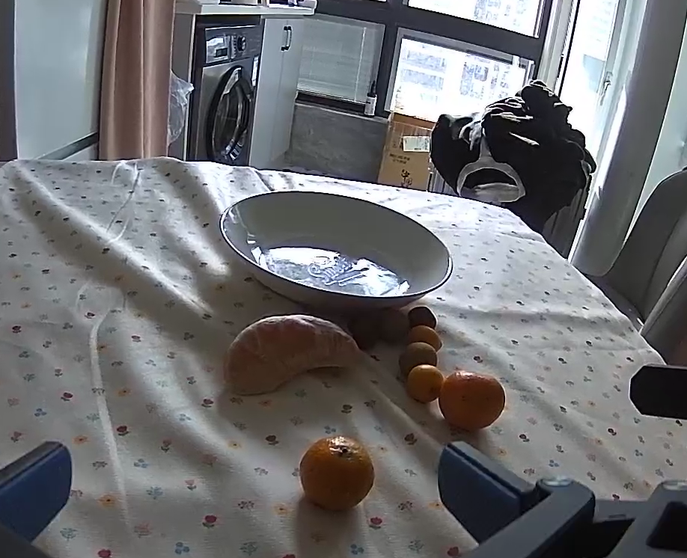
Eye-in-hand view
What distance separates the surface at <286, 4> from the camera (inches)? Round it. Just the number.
103
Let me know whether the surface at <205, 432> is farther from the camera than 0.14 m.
Yes.
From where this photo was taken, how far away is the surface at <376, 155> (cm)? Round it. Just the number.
299
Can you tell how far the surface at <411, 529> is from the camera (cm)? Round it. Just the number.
28
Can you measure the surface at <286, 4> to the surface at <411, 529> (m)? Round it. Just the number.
2.81
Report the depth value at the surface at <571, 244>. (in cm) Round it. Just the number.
153
